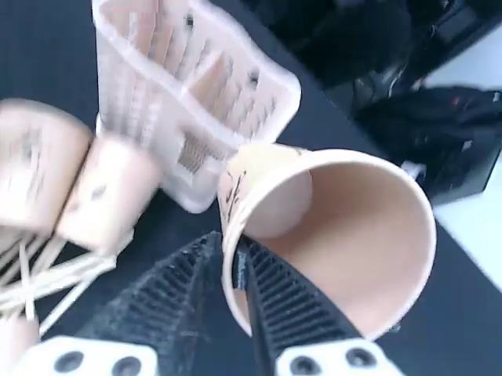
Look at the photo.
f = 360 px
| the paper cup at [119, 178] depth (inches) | 10.9 |
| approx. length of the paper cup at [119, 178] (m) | 0.088 |
